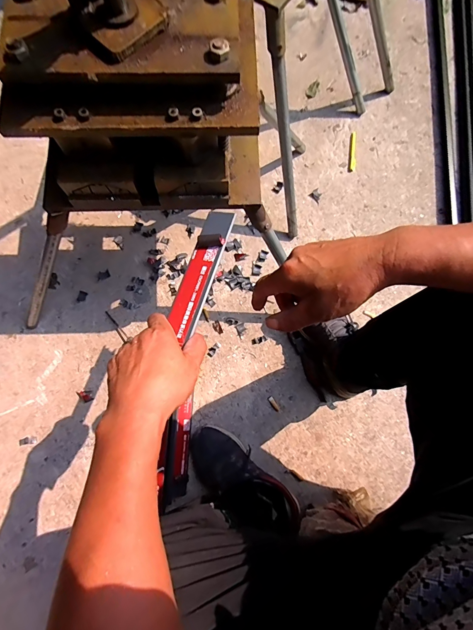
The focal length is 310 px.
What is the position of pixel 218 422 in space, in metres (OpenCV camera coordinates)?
(-0.043, 0.255, 0.740)

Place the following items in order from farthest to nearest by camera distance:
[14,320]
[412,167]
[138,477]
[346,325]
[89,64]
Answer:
[412,167] → [14,320] → [346,325] → [89,64] → [138,477]

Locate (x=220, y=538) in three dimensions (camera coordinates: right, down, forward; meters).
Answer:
(-0.019, 0.265, 0.369)

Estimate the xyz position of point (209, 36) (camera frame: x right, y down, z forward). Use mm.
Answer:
(-32, -331, 373)

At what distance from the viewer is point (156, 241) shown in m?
0.84

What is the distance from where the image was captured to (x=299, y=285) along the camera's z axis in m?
0.31

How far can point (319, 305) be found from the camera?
1.014 ft

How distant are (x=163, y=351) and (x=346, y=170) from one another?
32.46 inches

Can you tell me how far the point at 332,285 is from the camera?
0.29m

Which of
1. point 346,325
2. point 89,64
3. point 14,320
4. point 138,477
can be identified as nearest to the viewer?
point 138,477

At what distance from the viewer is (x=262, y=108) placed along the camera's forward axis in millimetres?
650

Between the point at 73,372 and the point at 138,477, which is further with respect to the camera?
the point at 73,372

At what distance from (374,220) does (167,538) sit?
859 mm

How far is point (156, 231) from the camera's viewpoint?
847 millimetres

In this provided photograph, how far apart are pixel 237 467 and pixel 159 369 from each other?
427 millimetres

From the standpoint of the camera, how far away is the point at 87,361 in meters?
0.76

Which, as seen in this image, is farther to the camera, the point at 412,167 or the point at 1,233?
the point at 412,167

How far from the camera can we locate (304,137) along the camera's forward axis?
92.5 centimetres

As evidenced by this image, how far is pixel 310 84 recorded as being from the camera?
3.097 ft

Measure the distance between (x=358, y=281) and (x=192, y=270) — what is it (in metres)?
0.23

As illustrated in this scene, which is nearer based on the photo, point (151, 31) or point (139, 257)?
point (151, 31)

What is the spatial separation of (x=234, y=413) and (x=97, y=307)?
435mm

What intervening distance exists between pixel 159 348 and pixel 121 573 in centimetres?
18.7
